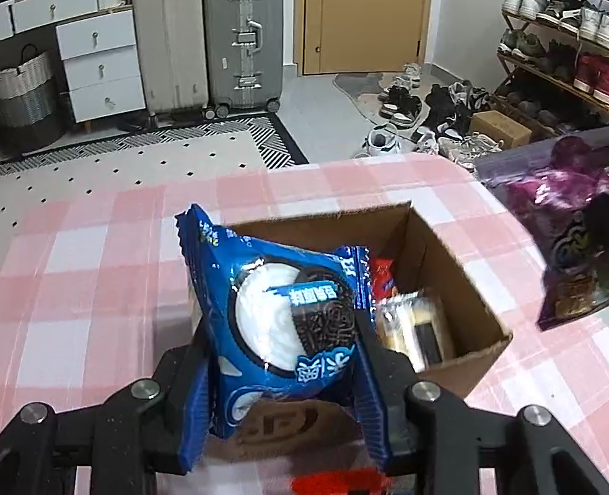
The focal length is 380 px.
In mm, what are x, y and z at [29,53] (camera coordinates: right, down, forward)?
(-1508, -1044, 1503)

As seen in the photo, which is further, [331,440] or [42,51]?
[42,51]

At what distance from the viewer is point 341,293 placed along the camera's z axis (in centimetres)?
11.5

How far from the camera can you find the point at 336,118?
2.021 m

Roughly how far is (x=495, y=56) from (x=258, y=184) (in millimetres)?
2194

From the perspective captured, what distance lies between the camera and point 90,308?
406mm

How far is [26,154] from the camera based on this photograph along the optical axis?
5.413 feet

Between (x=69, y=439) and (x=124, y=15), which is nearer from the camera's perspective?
(x=69, y=439)

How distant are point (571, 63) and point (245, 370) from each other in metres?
1.991

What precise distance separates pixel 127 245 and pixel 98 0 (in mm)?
1633

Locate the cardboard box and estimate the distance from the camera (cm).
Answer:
[451, 276], 33.0 cm

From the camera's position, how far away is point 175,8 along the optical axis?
4.952 ft

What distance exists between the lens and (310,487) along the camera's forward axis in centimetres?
23.8

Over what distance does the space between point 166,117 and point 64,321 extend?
1751 millimetres

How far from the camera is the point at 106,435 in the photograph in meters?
0.063

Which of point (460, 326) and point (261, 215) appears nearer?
point (460, 326)

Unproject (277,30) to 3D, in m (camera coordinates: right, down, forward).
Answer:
(-0.129, -1.110, 1.748)

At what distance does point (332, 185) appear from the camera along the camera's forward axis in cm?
61.8
